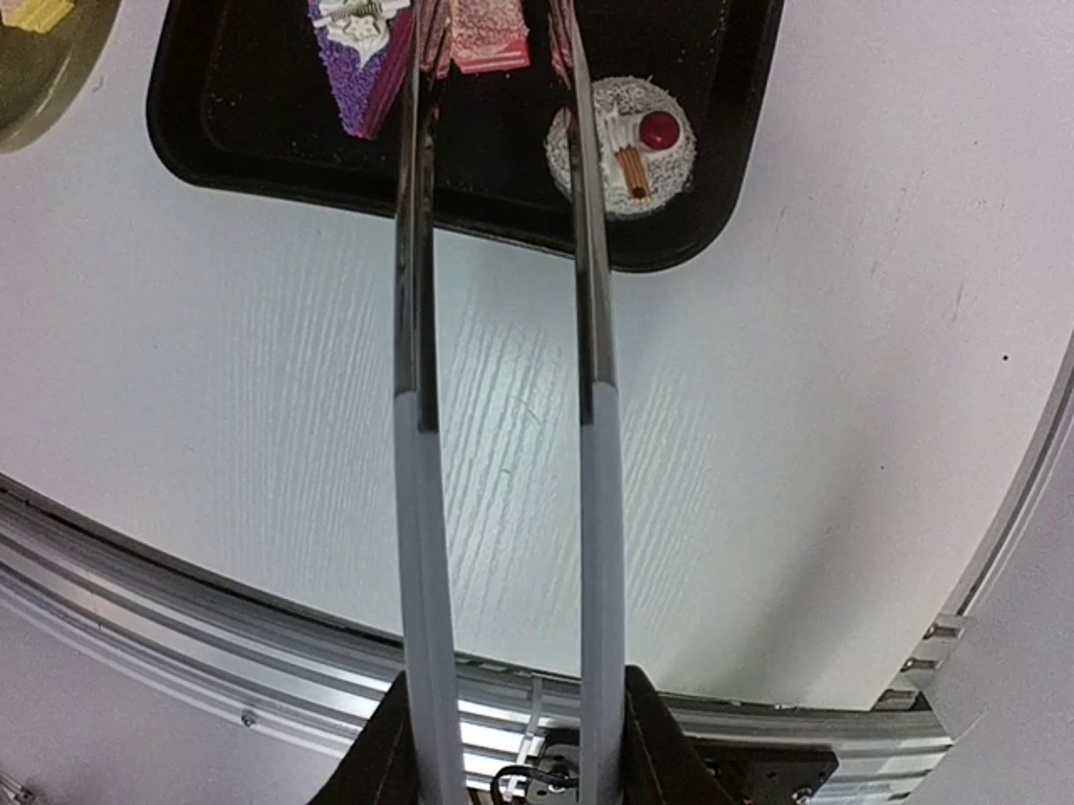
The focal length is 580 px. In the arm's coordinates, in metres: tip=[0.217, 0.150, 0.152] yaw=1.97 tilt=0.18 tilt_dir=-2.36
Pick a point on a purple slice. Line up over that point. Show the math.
Purple slice: pixel (356, 42)
Going straight down, the gripper lands at: (545, 417)
Gap right in the picture ≈ -0.062 m
Gap up in the picture ≈ 0.148 m
Picture right, in the arm's axes = (cos(yaw), sin(yaw)) = (cos(1.97), sin(1.97)) = (-0.389, 0.921)
Picture up, in the arm's axes = (-sin(yaw), cos(yaw)) = (-0.921, -0.389)
Move = gap right × picture right + gap up × picture up = -0.062 × (-0.389, 0.921) + 0.148 × (-0.921, -0.389) = (-0.112, -0.115) m
New position = tip + move = (0.217, 0.150) + (-0.112, -0.115) = (0.105, 0.035) m
Length of the move = √((-0.112)² + (-0.115)²) = 0.161 m
Lined up already (within 0.02 m)? 0.161 ≥ 0.02, so no
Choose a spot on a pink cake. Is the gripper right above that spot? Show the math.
Pink cake: pixel (490, 27)
Going straight down, the gripper lands at: (545, 417)
Gap right in the picture ≈ -0.016 m
Gap up in the picture ≈ 0.149 m
Picture right, in the arm's axes = (cos(yaw), sin(yaw)) = (cos(1.97), sin(1.97)) = (-0.389, 0.921)
Picture up, in the arm's axes = (-sin(yaw), cos(yaw)) = (-0.921, -0.389)
Move = gap right × picture right + gap up × picture up = -0.016 × (-0.389, 0.921) + 0.149 × (-0.921, -0.389) = (-0.131, -0.073) m
New position = tip + move = (0.217, 0.150) + (-0.131, -0.073) = (0.086, 0.077) m
Length of the move = √((-0.131)² + (-0.073)²) = 0.150 m
Lined up (within 0.02 m)? 0.150 ≥ 0.02, so no
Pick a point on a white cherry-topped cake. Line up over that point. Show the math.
White cherry-topped cake: pixel (625, 143)
Going straight down, the gripper lands at: (545, 417)
Gap right in the picture ≈ 0.028 m
Gap up in the picture ≈ 0.108 m
Picture right, in the arm's axes = (cos(yaw), sin(yaw)) = (cos(1.97), sin(1.97)) = (-0.389, 0.921)
Picture up, in the arm's axes = (-sin(yaw), cos(yaw)) = (-0.921, -0.389)
Move = gap right × picture right + gap up × picture up = 0.028 × (-0.389, 0.921) + 0.108 × (-0.921, -0.389) = (-0.110, -0.016) m
New position = tip + move = (0.217, 0.150) + (-0.110, -0.016) = (0.107, 0.134) m
Length of the move = √((-0.110)² + (-0.016)²) = 0.111 m
Lined up already (within 0.02 m)? 0.111 ≥ 0.02, so no
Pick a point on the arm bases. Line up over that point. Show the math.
Arm bases: pixel (764, 772)
Going straight down, the gripper lands at: (545, 417)
Gap right in the picture ≈ 0.142 m
Gap up in the picture ≈ -0.240 m
Picture right, in the arm's axes = (cos(yaw), sin(yaw)) = (cos(1.97), sin(1.97)) = (-0.389, 0.921)
Picture up, in the arm's axes = (-sin(yaw), cos(yaw)) = (-0.921, -0.389)
Move = gap right × picture right + gap up × picture up = 0.142 × (-0.389, 0.921) + (-0.240) × (-0.921, -0.389) = (0.166, 0.224) m
New position = tip + move = (0.217, 0.150) + (0.166, 0.224) = (0.383, 0.374) m
Length of the move = √(0.166² + 0.224²) = 0.279 m
Lined up already (within 0.02 m)? 0.279 ≥ 0.02, so no
